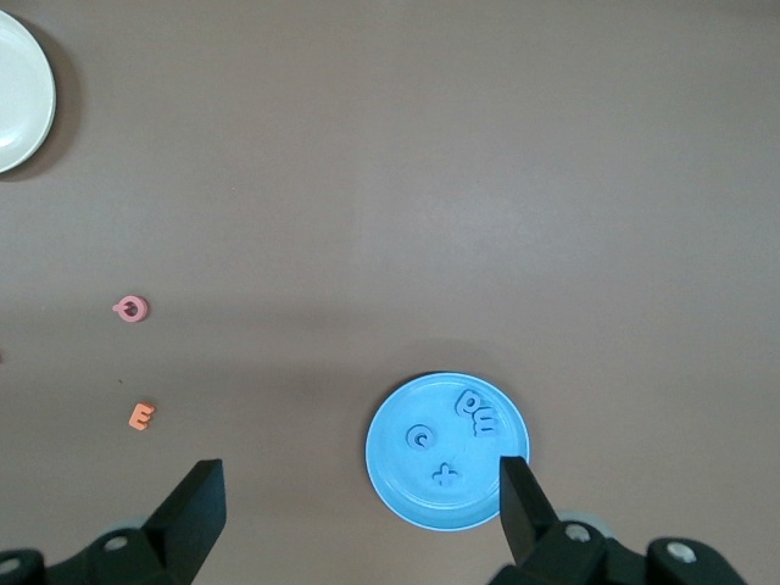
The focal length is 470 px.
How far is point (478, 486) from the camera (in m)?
0.588
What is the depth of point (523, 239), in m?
0.572
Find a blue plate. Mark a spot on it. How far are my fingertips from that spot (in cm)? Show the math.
Where the fingertips would meet: at (361, 466), depth: about 16.4 cm
Blue plate: at (443, 432), depth: about 58.6 cm
Forward = object depth - fingertip depth = 58.6 - 16.4 = 42.2 cm
Right of the fingertips: about 7.3 cm
Down from the fingertips: about 11.1 cm
Total distance = sqrt(forward^2 + right^2 + down^2) = sqrt(42.2^2 + 7.3^2 + 11.1^2) = 44.2 cm
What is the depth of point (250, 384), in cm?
58.9
